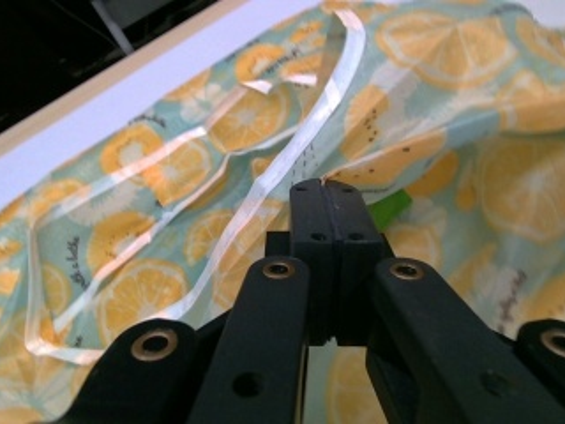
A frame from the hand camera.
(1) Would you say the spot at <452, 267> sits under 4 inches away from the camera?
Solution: no
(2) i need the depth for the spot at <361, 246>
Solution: around 3.2 inches
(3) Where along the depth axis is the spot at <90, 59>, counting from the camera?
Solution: around 72.7 inches
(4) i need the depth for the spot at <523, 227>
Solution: around 5.9 inches
